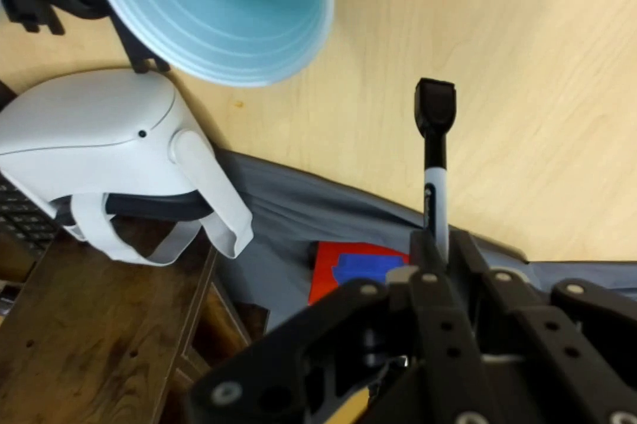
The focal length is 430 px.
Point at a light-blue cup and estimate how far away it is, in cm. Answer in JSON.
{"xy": [242, 42], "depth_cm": 21.9}
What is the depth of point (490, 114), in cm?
36.4
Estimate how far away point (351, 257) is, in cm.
51.0
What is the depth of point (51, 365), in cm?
37.4
